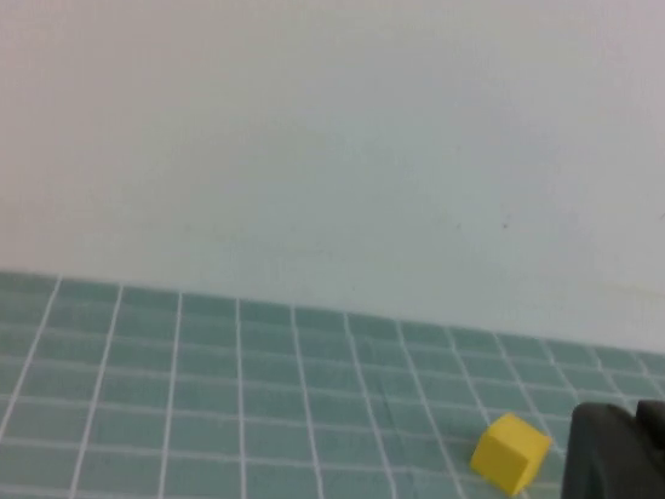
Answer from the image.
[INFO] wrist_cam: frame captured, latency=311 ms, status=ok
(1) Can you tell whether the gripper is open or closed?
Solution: No, only a dark part at the lower right edge is in view, so it isn't clear whether the gripper is open or closed.
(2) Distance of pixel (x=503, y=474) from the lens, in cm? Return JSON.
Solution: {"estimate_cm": 49.6}
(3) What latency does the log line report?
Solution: The log line reports a latency of 311 ms.
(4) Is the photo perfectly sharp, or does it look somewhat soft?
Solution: The photo looks somewhat soft and slightly blurry.
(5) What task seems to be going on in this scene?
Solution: It may be reaching for or placing a small block on the tiled surface, though the photo alone doesn't confirm it.
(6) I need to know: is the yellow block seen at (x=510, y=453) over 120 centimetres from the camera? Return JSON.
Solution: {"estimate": false}
